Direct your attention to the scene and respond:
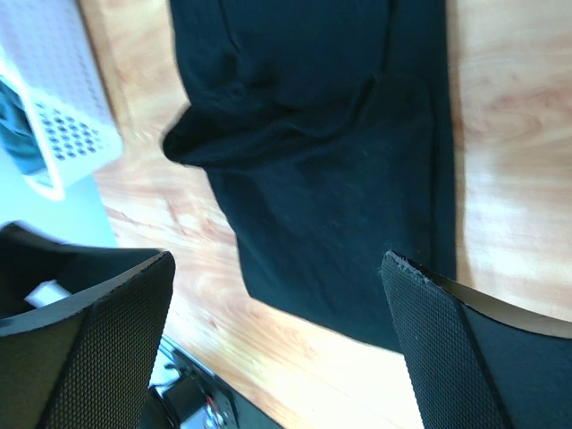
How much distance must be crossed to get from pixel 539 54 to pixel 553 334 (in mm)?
128

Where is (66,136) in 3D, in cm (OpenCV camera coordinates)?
(-27.2, -9.7, 43.2)

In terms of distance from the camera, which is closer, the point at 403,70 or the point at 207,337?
the point at 403,70

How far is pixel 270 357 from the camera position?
1.318 feet

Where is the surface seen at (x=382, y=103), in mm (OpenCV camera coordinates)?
(46, -51, 160)

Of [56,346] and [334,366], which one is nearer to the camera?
[56,346]

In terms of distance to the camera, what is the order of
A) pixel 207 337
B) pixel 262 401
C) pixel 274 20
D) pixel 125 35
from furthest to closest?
pixel 207 337 > pixel 262 401 > pixel 125 35 > pixel 274 20

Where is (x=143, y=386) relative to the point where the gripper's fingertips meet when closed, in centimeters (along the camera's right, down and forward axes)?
(-4.5, 3.8, -3.5)

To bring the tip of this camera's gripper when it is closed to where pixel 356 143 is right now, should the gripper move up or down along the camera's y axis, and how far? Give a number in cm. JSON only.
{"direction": "up", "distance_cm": 6.2}

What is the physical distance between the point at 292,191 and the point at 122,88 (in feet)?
1.043

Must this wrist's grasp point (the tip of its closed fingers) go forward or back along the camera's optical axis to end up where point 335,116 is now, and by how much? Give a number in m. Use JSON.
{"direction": "forward", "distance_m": 0.025}

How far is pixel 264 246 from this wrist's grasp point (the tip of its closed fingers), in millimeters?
140

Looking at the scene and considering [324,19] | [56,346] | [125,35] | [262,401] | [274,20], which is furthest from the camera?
[262,401]

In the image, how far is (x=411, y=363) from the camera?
0.119m

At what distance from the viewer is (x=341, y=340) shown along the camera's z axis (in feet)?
0.969

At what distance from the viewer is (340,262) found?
0.788ft

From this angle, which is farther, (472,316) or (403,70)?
(403,70)

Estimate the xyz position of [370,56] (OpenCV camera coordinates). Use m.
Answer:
(0.047, -0.082, 0.181)

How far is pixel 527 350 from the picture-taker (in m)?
0.063

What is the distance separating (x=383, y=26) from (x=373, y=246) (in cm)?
12.4

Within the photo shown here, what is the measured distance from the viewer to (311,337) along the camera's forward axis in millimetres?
326

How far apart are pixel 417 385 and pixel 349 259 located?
0.403 feet

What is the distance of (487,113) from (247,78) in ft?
0.472

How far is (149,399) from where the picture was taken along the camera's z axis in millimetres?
540

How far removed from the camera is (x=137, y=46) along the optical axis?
1.237 ft

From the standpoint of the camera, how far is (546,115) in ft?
0.473

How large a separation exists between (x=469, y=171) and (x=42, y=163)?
25.50 inches
